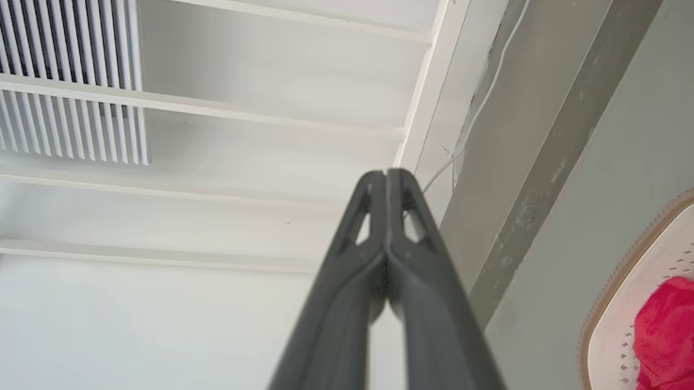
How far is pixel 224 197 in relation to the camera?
0.91 metres

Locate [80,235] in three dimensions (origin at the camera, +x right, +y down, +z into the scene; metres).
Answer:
(-0.569, 0.087, 1.022)

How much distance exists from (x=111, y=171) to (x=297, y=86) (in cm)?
43.5

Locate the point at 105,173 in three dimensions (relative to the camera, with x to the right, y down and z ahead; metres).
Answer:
(-0.510, -0.045, 0.996)

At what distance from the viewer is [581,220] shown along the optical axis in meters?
0.72

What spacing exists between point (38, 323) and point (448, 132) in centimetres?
98.1

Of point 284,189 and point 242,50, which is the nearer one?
point 242,50

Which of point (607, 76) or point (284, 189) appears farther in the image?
point (284, 189)

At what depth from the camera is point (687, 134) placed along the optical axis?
20.75 inches

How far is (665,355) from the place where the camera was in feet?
1.44

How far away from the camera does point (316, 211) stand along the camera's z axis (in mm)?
1117

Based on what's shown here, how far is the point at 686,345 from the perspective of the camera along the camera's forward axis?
42.0 cm

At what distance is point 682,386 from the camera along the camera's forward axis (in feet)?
1.41

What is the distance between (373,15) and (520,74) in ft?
1.11

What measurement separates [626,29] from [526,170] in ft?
0.86

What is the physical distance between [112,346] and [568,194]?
0.96 meters

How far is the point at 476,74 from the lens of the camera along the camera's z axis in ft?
3.33

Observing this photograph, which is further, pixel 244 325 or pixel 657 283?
pixel 244 325

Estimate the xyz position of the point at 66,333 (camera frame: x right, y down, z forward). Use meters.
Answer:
(-0.587, 0.290, 1.017)

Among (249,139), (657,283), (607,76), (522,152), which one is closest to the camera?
(657,283)

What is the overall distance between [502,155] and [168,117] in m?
0.74

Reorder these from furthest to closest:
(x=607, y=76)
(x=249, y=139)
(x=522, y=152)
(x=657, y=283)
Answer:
(x=249, y=139) → (x=522, y=152) → (x=607, y=76) → (x=657, y=283)

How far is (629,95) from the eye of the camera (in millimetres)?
625
